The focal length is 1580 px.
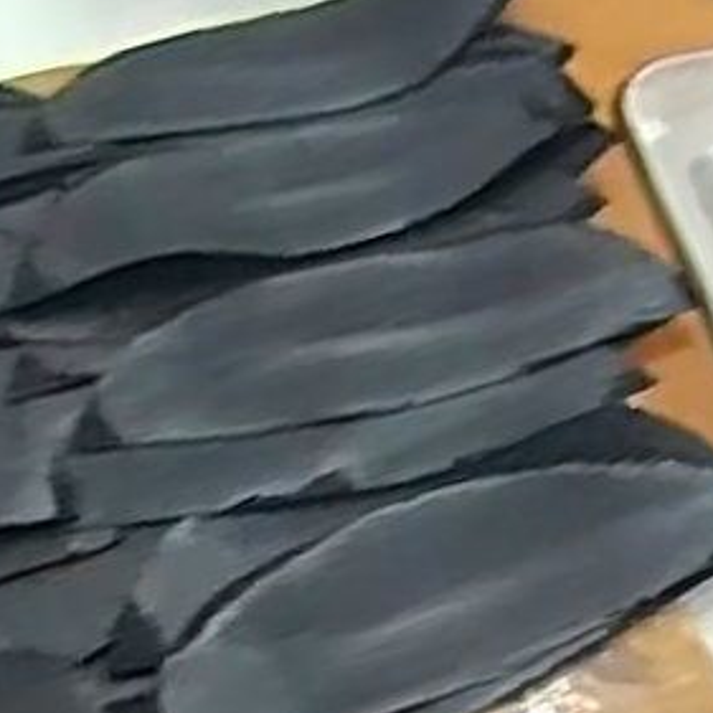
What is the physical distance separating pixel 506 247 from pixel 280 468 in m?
0.085

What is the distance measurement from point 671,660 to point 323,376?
0.109 metres

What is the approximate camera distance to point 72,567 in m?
0.354

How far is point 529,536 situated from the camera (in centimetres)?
35.4

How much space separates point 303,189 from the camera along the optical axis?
0.419m

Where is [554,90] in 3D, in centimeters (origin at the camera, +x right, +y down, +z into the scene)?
(5.3, -7.1, 41.8)

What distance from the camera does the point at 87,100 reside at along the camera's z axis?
455 mm

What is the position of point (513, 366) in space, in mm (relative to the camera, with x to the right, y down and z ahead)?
(38, 2, 383)

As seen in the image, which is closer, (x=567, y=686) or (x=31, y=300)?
(x=567, y=686)

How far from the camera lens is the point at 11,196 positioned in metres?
0.425

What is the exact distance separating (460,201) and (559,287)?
0.038 m

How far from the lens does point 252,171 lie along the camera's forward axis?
16.69 inches

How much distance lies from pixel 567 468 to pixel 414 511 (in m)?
0.037

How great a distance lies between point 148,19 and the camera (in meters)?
0.484

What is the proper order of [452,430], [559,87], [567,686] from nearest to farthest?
[567,686] < [452,430] < [559,87]

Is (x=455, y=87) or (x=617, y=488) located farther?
(x=455, y=87)

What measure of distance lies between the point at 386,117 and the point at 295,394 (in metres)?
0.089

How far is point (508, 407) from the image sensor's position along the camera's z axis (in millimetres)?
375

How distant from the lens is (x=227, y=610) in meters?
0.346

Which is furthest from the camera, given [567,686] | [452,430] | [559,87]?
[559,87]

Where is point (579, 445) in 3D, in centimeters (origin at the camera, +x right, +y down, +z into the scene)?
(5.3, 2.1, 36.9)

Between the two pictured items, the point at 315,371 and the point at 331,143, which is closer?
the point at 315,371

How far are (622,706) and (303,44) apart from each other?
0.218 meters
